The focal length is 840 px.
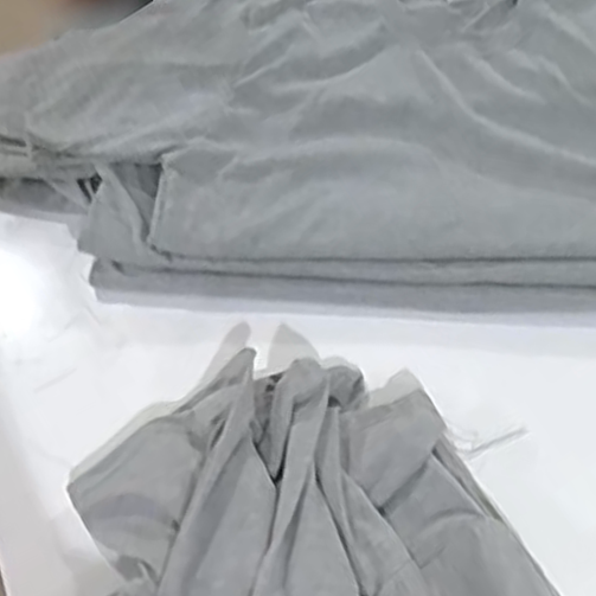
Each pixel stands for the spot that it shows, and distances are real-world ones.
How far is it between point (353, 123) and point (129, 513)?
0.380 meters

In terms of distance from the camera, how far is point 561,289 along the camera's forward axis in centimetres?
69.5

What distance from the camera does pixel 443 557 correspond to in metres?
0.580

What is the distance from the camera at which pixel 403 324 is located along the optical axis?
70.5cm

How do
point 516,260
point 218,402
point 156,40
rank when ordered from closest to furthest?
point 218,402
point 516,260
point 156,40

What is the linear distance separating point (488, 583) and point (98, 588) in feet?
0.882

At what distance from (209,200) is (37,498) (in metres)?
0.270

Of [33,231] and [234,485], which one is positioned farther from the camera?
[33,231]

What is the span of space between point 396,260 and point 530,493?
21.8cm

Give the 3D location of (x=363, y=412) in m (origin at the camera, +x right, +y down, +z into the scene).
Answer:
(0.052, 0.091, 0.657)

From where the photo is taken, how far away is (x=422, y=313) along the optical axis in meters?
0.704

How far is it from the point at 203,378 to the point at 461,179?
278mm

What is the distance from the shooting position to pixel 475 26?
0.777 meters

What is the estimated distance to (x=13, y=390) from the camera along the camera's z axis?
0.684 meters

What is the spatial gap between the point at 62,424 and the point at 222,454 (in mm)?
147

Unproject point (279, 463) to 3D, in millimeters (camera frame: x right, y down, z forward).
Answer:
(-14, 122, 619)

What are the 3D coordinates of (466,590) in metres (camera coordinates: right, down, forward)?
(0.116, 0.202, 0.569)

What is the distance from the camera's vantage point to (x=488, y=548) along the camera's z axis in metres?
0.565

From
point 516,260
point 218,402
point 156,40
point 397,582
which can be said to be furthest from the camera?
point 156,40

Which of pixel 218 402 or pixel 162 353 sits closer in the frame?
pixel 218 402

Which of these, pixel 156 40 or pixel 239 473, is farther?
pixel 156 40

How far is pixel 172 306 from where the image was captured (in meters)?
0.726

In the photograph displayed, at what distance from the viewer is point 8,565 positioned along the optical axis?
1.975 feet
